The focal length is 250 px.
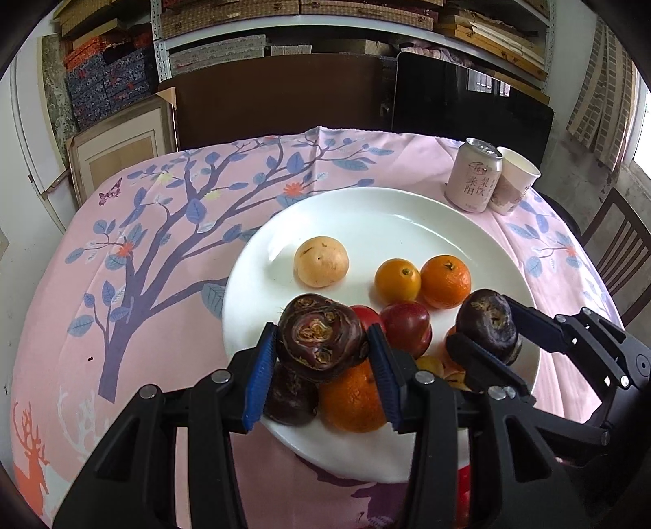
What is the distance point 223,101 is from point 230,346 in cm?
97.5

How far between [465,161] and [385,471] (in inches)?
12.62

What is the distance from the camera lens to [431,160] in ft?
1.23

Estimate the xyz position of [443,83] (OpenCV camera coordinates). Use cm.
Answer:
(122.6, -186.0, 178.6)

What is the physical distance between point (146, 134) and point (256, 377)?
1.09 metres

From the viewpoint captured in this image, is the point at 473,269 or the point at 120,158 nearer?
the point at 473,269

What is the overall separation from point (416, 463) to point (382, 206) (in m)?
0.24

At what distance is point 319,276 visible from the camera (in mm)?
189

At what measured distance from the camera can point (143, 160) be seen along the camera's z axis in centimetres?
76.8

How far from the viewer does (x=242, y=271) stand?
182mm

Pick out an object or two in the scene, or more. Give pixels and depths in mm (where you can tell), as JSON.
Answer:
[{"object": "dark purple water chestnut", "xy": [321, 335]}, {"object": "pink drink can", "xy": [474, 176], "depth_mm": 253}, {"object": "paper cup", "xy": [514, 181], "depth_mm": 244}, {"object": "pale round fruit", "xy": [321, 261], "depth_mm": 186}, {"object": "pink tree-print tablecloth", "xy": [142, 265], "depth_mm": 224}, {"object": "white plate", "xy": [390, 212], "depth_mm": 252}]

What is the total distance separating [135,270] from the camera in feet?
0.72

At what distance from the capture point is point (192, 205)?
0.29 m

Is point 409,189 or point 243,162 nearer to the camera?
point 409,189

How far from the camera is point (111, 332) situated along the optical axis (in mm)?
171

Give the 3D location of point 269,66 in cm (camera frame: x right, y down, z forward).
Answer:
(-19.4, -74.8, 69.1)

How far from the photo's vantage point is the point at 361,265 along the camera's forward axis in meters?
0.22

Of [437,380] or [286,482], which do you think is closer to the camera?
[437,380]
